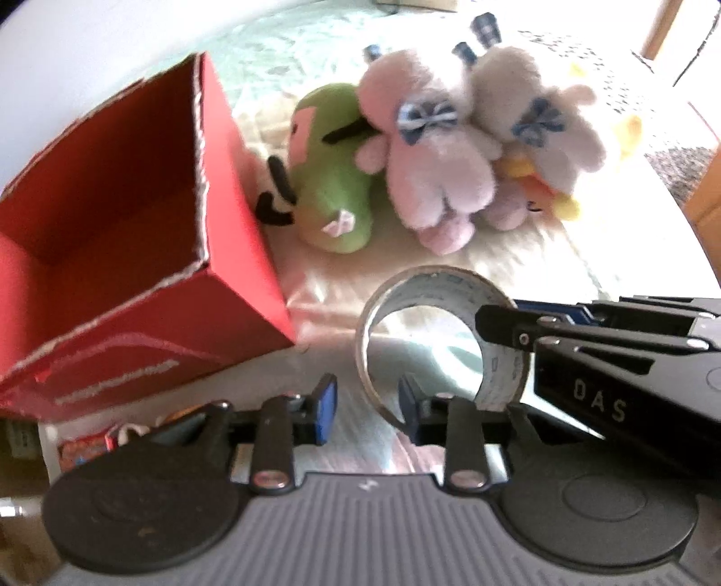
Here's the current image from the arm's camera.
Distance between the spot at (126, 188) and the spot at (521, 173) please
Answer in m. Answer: 0.341 m
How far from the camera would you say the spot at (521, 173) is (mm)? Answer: 216 mm
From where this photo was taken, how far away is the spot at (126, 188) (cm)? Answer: 24.1 cm
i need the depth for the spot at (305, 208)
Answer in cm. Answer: 21.1 cm
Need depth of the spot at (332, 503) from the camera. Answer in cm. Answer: 5.4 cm
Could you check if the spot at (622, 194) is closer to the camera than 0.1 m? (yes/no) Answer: No
